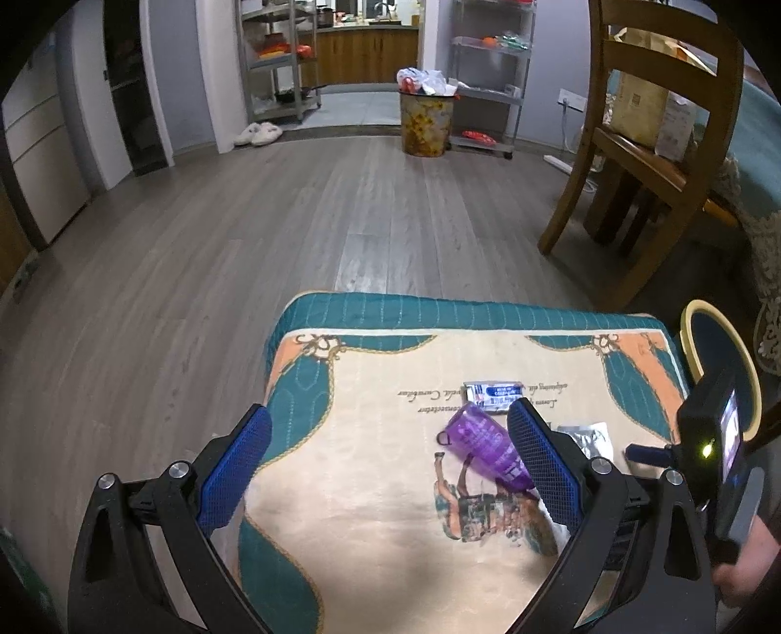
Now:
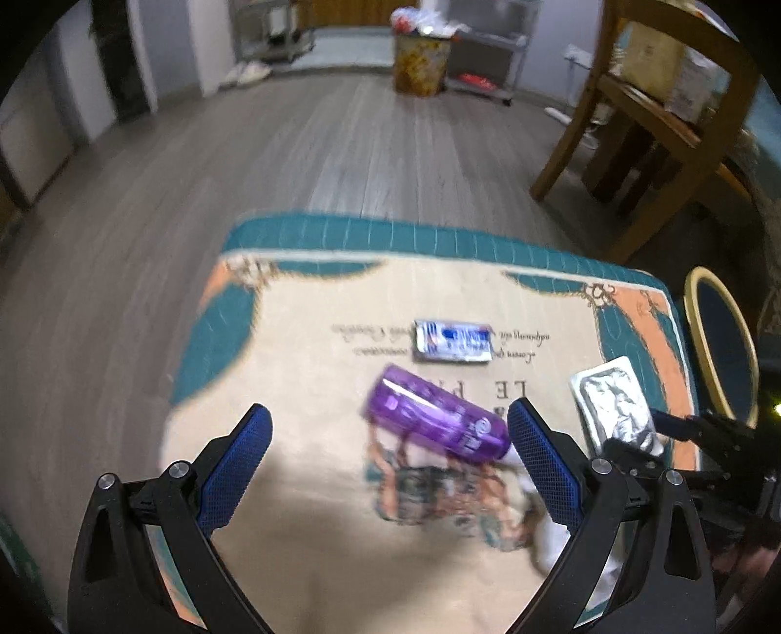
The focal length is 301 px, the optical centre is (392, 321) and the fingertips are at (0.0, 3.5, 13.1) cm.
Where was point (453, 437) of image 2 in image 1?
[501, 469]
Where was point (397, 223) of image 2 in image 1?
[439, 300]
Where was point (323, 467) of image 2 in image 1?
[400, 501]
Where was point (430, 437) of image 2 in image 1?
[483, 471]
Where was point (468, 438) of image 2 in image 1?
[512, 468]
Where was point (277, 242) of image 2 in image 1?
[340, 319]
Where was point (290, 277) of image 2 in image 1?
[356, 350]
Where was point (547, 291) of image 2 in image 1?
[563, 348]
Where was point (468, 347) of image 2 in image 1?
[506, 401]
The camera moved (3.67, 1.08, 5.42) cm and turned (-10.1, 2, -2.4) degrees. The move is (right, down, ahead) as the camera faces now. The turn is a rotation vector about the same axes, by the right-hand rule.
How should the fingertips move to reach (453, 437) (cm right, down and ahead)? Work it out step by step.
Match in image 1: (501, 469)
Lens distortion: too large to triangulate
Depth by eye ≈ 16.1 cm
Right of the camera ≈ 3.5 cm
Down from the camera ≈ 6.6 cm
Offset = (right, down, depth) - fingertips = (3.5, 6.6, 16.1) - (0.0, 3.5, 13.1) = (3.5, 3.1, 3.0) cm
Between the fingers? no
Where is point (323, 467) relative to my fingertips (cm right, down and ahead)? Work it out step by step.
Match in image 1: (400, 501)
Lens distortion: too large to triangulate
Depth by eye ≈ 16.6 cm
Right of the camera ≈ -4.2 cm
Down from the camera ≈ 9.0 cm
Offset = (right, down, depth) - fingertips = (-4.2, 9.0, 16.6) - (0.0, 3.5, 13.1) = (-4.2, 5.5, 3.5) cm
Between the fingers? no
